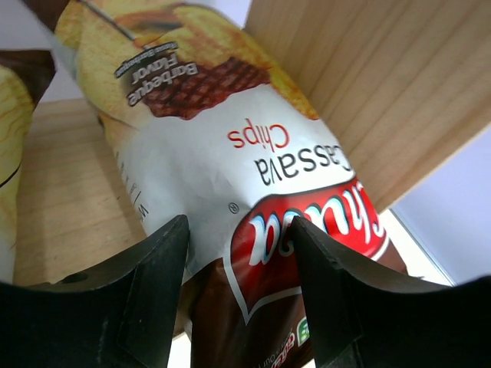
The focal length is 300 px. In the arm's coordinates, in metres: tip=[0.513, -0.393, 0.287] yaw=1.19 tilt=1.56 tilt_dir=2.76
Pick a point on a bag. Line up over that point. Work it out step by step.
Bag: pixel (219, 142)
Spot straight below the gripper: (242, 225)
Error right in the picture ≈ -0.020 m
Error up in the picture ≈ 0.030 m
Picture right, in the arm's axes = (cos(yaw), sin(yaw)) = (cos(1.19), sin(1.19)) = (0.372, 0.928)
Picture up, in the arm's axes = (-sin(yaw), cos(yaw)) = (-0.928, 0.372)
Move = error right * picture right + error up * picture up = -0.020 * (0.372, 0.928) + 0.030 * (-0.928, 0.372) = (-0.035, -0.007) m
Target = tip + move = (0.513, -0.393) + (-0.035, -0.007) = (0.478, -0.400) m
Distance to move = sqrt((-0.035)^2 + (-0.007)^2) = 0.036 m
Lined up already (within 0.02 m)? 0.036 >= 0.02, so no
